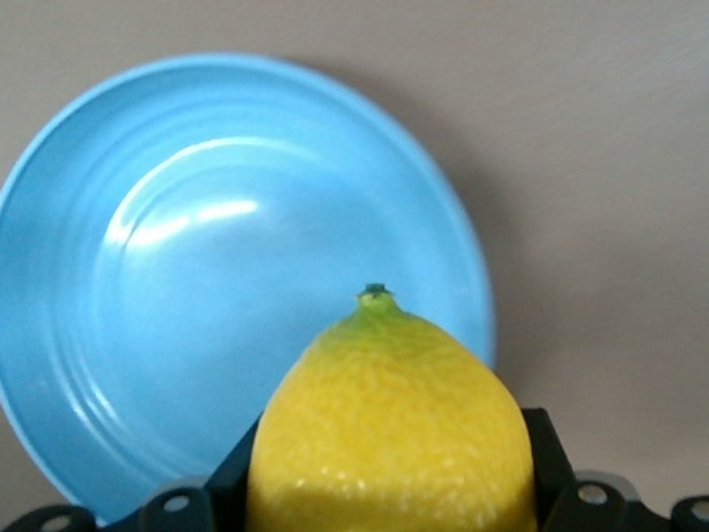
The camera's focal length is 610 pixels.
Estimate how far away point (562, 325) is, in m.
0.233
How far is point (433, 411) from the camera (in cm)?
11.4
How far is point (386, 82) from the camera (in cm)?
23.0
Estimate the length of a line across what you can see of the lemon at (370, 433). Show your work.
Real size: about 5.4 cm
Edge pixels: (256, 433), (526, 433)
Size in the image = 526 - 256 = 270 px
